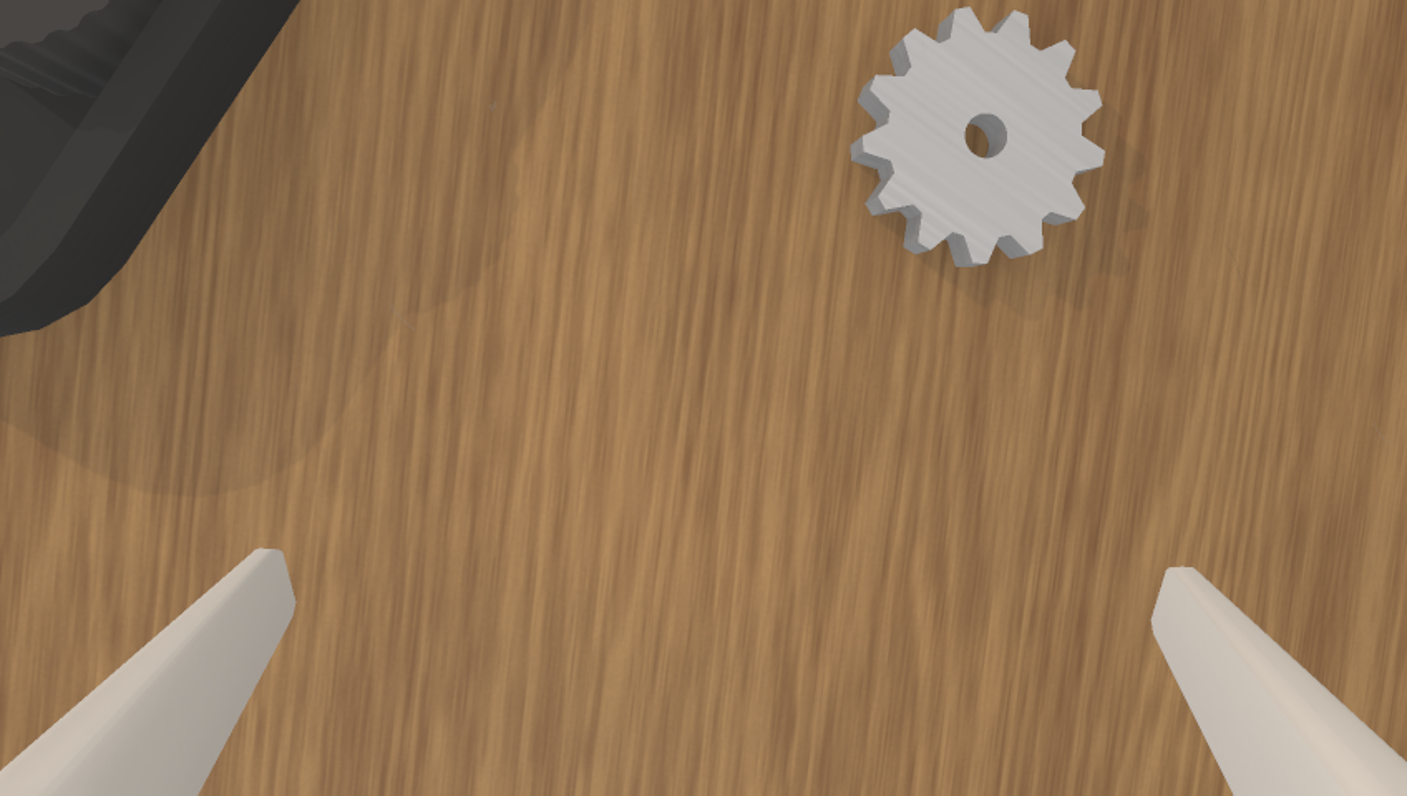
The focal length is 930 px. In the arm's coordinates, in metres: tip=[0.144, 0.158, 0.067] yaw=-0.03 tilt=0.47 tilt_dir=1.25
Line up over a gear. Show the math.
Gear: at (1011, 121)
Spot straight below the gripper: (675, 504)
Offset right in the image ≈ 0.057 m
Offset up in the image ≈ 0.067 m
Image right, in the arm's axes = (cos(yaw), sin(yaw)) = (cos(-0.03), sin(-0.03)) = (1.000, -0.030)
Image up, in the arm's axes = (-sin(yaw), cos(yaw)) = (0.030, 1.000)
Move = offset right * image right + offset up * image up = 0.057 * (1.000, -0.030) + 0.067 * (0.030, 1.000) = (0.059, 0.065) m
Goal = tip + move = (0.144, 0.158) + (0.059, 0.065) = (0.203, 0.223) m
Distance to move = sqrt(0.059^2 + 0.065^2) = 0.088 m
Lined up before moving (within 0.02 m)? 0.088 >= 0.02, so no
